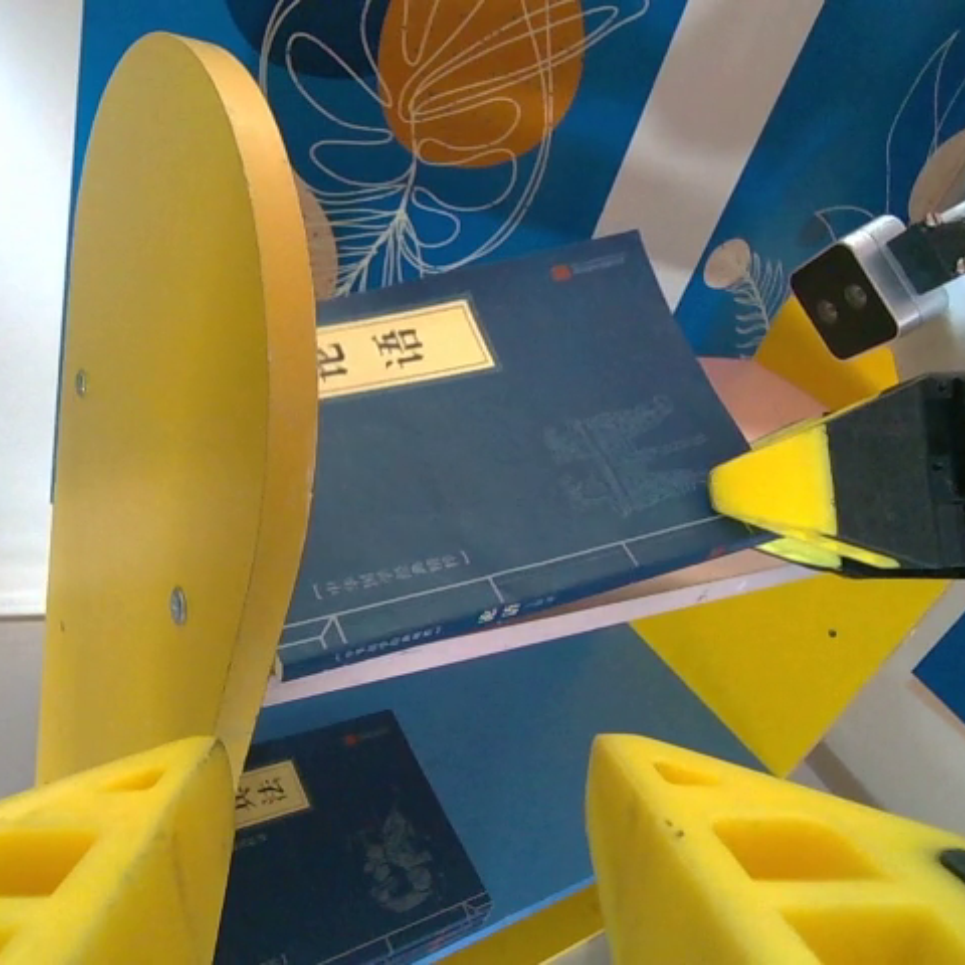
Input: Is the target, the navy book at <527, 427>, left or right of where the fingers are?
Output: right
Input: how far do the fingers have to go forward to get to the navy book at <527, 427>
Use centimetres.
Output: 18.4 centimetres
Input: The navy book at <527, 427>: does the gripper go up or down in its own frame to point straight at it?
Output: down
